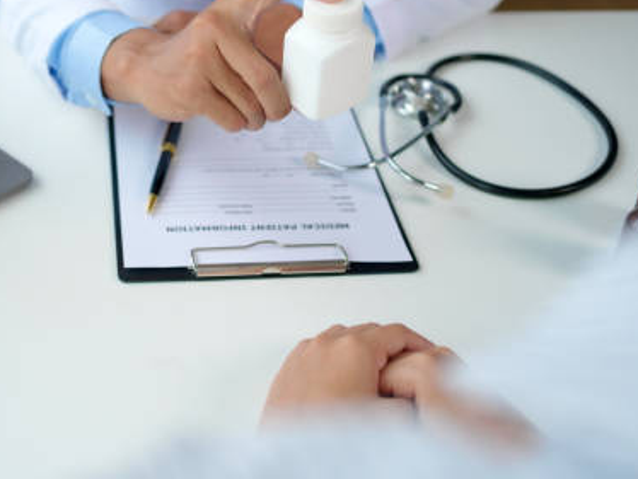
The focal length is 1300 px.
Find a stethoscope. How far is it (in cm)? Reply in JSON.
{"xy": [444, 104], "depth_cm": 111.0}
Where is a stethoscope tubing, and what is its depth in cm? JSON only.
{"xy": [524, 190], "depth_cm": 101.1}
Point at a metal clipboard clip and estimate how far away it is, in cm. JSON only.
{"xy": [272, 261], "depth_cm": 94.2}
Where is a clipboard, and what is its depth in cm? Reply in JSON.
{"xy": [241, 251], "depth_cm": 95.4}
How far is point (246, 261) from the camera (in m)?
0.943
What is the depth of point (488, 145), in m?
1.072
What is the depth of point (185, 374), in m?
0.867
